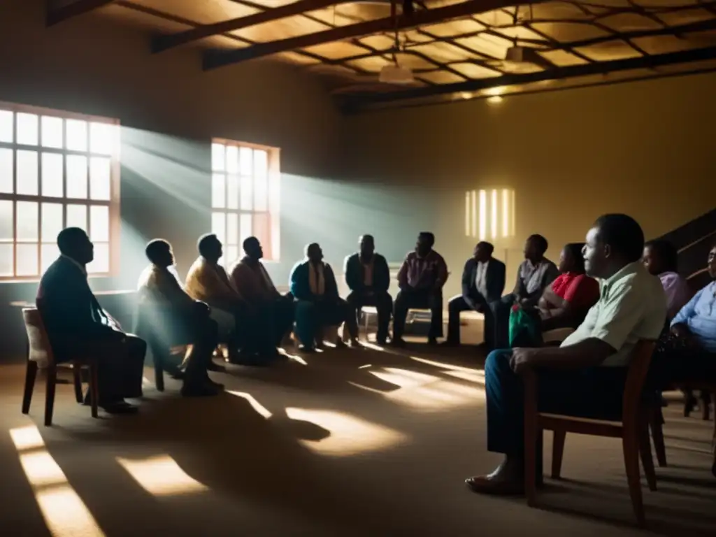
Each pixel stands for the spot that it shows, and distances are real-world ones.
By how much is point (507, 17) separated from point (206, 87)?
12.0 ft

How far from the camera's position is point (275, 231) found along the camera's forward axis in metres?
10.2

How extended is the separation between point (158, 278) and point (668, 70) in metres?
6.86

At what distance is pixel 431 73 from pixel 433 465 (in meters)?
7.36

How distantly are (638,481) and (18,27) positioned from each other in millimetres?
6705

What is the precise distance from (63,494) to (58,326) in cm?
152

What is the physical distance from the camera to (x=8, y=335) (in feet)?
22.8

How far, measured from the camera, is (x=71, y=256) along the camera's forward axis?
4.48 m

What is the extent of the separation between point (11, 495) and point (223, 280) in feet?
11.3

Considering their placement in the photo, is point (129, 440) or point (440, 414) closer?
point (129, 440)

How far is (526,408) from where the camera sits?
2.90 m

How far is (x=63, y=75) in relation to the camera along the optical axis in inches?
290

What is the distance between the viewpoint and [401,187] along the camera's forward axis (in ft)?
36.5

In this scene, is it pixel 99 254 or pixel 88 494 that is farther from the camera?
pixel 99 254

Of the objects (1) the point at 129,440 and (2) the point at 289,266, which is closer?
(1) the point at 129,440

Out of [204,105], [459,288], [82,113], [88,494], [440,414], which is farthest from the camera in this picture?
[459,288]

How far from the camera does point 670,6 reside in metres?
7.10

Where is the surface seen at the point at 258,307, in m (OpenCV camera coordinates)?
(-0.90, 0.35, 6.70)

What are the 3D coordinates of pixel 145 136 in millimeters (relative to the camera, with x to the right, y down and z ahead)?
(-2350, -1455, 8172)

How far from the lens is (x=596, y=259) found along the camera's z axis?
2939 mm

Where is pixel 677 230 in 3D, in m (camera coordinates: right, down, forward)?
(3.38, -0.40, 7.81)

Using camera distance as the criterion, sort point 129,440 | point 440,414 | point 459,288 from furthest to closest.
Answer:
point 459,288
point 440,414
point 129,440

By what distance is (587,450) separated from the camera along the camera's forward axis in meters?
3.82
